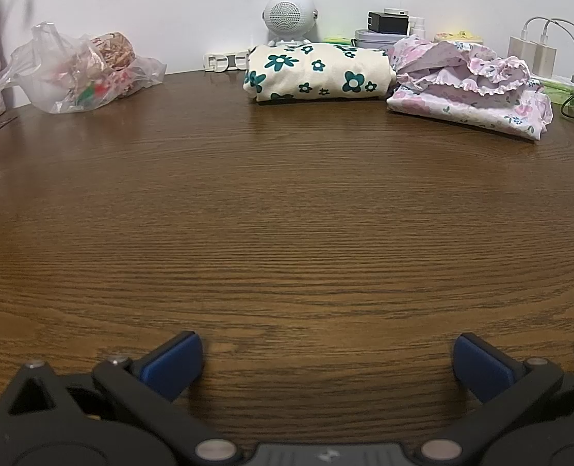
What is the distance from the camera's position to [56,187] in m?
0.302

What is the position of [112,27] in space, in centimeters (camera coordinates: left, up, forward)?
(33.7, 38.3, 59.3)

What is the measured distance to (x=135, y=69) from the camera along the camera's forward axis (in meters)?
0.521

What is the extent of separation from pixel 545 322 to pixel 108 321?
0.219m

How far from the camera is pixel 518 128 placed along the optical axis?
1.043ft

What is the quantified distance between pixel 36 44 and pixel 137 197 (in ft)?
1.352

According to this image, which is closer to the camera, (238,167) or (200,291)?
(200,291)

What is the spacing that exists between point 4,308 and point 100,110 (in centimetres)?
38.5

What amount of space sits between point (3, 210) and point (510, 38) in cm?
72.1

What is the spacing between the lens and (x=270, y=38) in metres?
0.592

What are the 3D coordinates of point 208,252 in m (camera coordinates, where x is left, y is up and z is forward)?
(0.045, -0.011, 0.215)

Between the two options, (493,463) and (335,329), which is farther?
(335,329)

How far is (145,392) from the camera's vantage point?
3.22 inches

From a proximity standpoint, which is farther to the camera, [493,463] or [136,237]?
[136,237]

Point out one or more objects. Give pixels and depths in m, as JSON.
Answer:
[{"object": "plastic bag", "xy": [77, 73], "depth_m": 0.479}, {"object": "round white speaker", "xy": [287, 17], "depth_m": 0.518}, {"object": "brown wooden table", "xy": [319, 210], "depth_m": 0.242}]

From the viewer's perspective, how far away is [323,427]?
129 millimetres

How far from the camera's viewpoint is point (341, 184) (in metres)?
0.267

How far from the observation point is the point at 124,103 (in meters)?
0.495
